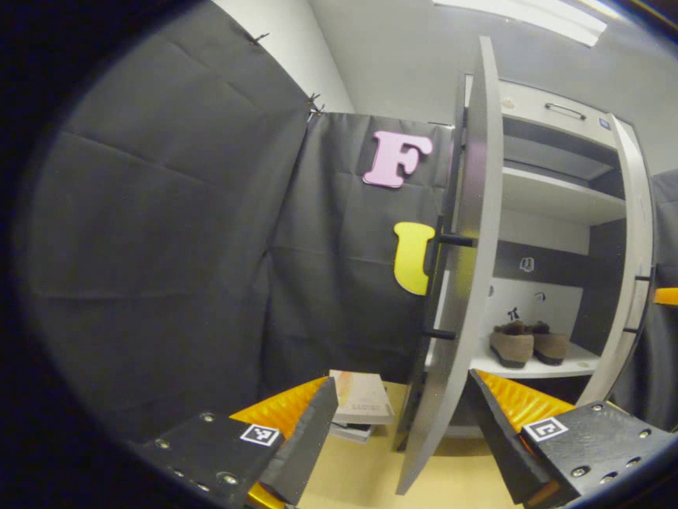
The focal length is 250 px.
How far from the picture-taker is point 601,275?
40.6 cm

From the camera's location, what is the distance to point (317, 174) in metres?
1.116

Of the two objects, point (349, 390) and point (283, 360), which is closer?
point (349, 390)

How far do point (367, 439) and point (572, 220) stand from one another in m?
1.002

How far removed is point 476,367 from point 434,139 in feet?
3.827

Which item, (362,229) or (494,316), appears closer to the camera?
(494,316)

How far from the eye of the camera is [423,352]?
1.458ft

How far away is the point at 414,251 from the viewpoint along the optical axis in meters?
1.038

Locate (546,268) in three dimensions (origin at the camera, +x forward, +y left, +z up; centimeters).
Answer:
(54.5, -60.3, -5.1)

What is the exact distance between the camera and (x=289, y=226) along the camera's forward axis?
1104 millimetres

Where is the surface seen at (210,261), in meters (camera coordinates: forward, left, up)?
(0.760, 0.437, -0.025)

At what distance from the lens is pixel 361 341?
101.8 centimetres

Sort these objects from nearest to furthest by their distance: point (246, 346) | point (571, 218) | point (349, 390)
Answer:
1. point (571, 218)
2. point (349, 390)
3. point (246, 346)

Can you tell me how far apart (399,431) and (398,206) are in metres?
0.988

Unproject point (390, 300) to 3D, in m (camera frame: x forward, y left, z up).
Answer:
(1.021, -0.213, -0.225)

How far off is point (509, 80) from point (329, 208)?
2.987 feet

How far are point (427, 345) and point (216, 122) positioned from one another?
0.962 m

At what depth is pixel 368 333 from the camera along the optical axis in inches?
40.09

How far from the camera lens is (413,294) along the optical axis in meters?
1.007

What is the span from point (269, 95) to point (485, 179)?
1.086m

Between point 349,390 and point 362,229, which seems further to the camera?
point 362,229

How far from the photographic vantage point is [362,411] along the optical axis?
59.0cm

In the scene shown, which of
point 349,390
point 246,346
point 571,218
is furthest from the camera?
point 246,346
